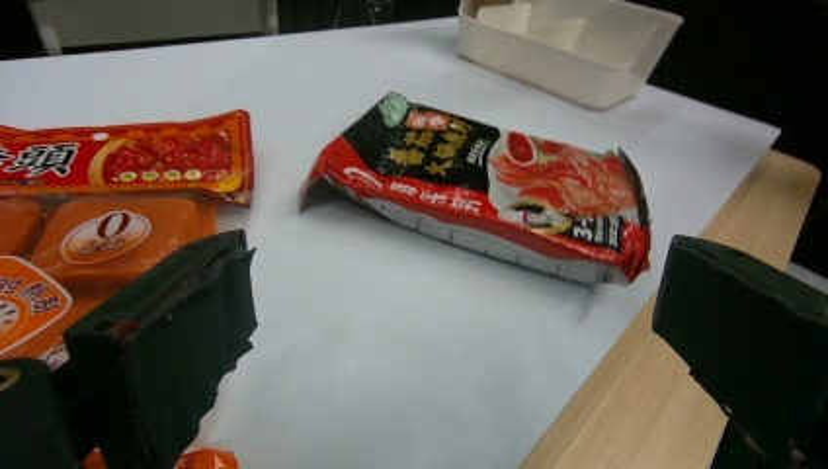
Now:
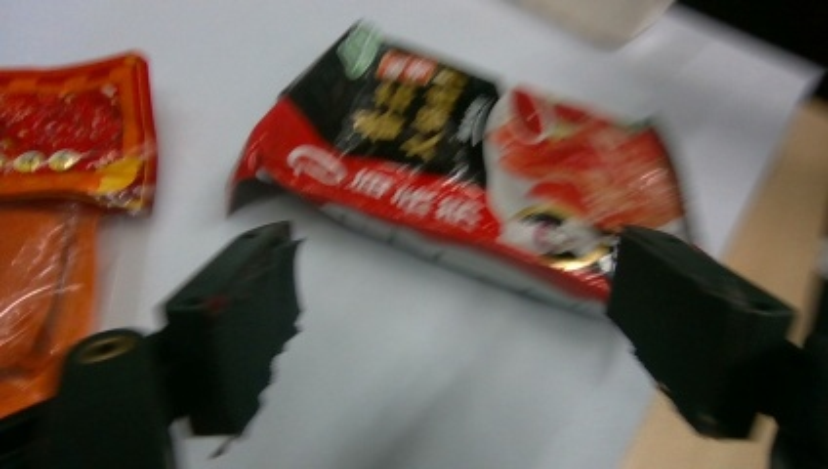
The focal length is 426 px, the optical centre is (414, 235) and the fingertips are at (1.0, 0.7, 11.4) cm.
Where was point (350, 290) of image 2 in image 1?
[387, 258]
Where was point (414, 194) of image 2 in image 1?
[435, 195]
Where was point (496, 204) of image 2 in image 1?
[496, 200]
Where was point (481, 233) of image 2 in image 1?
[483, 214]
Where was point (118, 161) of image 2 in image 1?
[228, 175]
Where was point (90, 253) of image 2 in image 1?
[212, 227]
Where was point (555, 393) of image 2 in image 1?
[542, 328]
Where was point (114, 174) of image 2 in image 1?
[226, 183]
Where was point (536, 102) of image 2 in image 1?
[528, 140]
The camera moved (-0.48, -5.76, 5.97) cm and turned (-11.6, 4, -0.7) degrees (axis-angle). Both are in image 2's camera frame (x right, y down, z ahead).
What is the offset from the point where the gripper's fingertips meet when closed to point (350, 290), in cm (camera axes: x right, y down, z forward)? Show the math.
Same point in image 1: (387, 258)
Lens distortion: small
Corrected for the turn = (387, 258) rotated by (11.6, -4, 0.7) degrees = (357, 171)
Disparity in y = 171 - 290 = -119 px
Pixels from centre = 171 - 235 = -64 px
Depth = (focal length × move down - pixels from centre × move ahead) / disparity = (426 × (-5.76) - (-64) × 5.97) / (-119) = (-2453.76 - (-382.08)) / (-119) = -2071.68 / (-119) = 17.4 cm
Right of the camera = (x - centre x) × depth / focal length = (350 - 414) × 17.4 / 426 = -2.6 cm
Down from the camera = (y - centre y) × depth / focal length = (290 - 235) × 17.4 / 426 = 2.2 cm
Offset = (right, down, depth) - fingertips = (-2.6, 2.2, 17.4) - (1.0, 0.7, 11.4) = (-3.6, 1.5, 6.0) cm
Between the fingers? no
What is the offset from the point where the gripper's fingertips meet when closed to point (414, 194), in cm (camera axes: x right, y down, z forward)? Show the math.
Same point in image 1: (435, 195)
Lens distortion: small
Corrected for the turn = (435, 195) rotated by (11.6, -4, 0.7) degrees = (406, 105)
Disparity in y = 105 - 194 = -89 px
Pixels from centre = 105 - 235 = -130 px
Depth = (focal length × move down - pixels from centre × move ahead) / disparity = (426 × (-5.76) - (-130) × 5.97) / (-89) = (-2453.76 - (-776.1)) / (-89) = -1677.66 / (-89) = 18.9 cm
Right of the camera = (x - centre x) × depth / focal length = (414 - 414) × 18.9 / 426 = 0.0 cm
Down from the camera = (y - centre y) × depth / focal length = (194 - 235) × 18.9 / 426 = -1.8 cm
Offset = (right, down, depth) - fingertips = (0.0, -1.8, 18.9) - (1.0, 0.7, 11.4) = (-1.0, -2.5, 7.5) cm
Between the fingers? no
